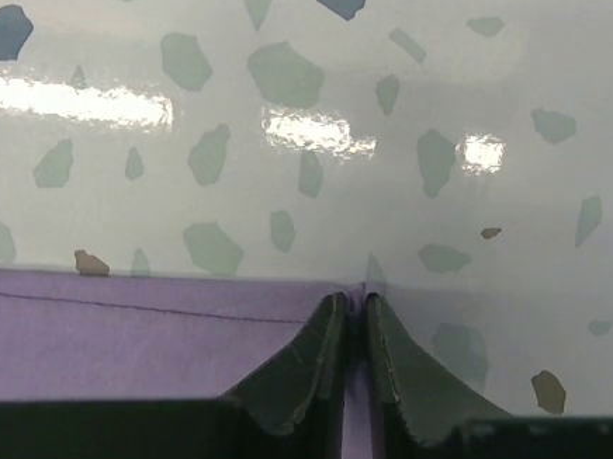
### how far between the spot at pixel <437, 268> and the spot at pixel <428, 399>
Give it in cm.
Just about 6.8 centimeters.

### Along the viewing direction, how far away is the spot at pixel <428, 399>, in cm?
About 8.3 centimeters.

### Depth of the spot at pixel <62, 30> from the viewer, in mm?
The depth is 152 millimeters.

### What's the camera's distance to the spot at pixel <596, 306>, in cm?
Around 14.1 centimeters.

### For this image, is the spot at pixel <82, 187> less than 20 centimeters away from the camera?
yes

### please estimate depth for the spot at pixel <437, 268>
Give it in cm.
14.7 centimeters.

